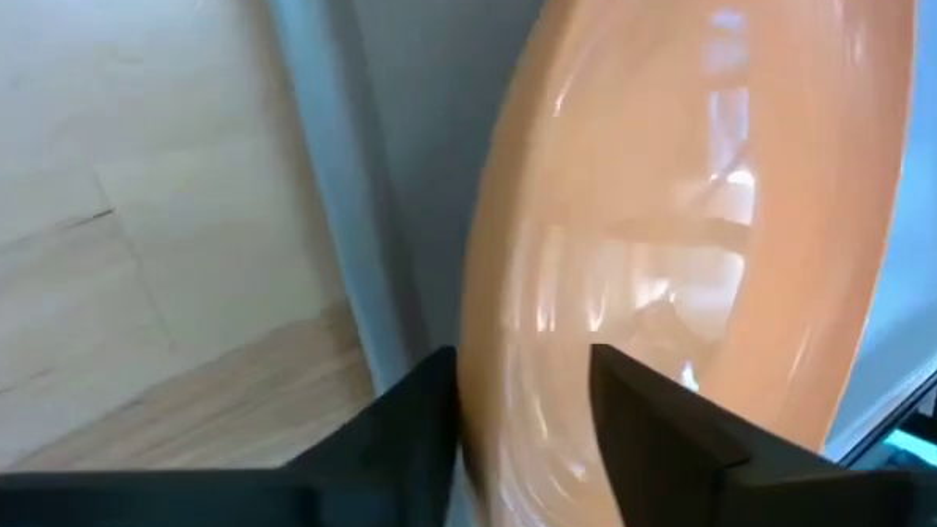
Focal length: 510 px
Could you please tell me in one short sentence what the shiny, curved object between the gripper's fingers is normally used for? It looks like a plate or shallow dish, which is normally used for holding or serving food.
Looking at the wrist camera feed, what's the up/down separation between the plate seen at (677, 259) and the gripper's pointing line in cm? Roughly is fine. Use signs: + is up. 1
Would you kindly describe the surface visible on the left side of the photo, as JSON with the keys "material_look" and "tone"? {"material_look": "wood", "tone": "light"}
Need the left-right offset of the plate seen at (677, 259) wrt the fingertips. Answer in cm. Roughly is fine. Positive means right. 5
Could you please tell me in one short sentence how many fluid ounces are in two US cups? There are 16 US fluid ounces in two US cups.
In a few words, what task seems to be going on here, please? Picking up or placing a dish
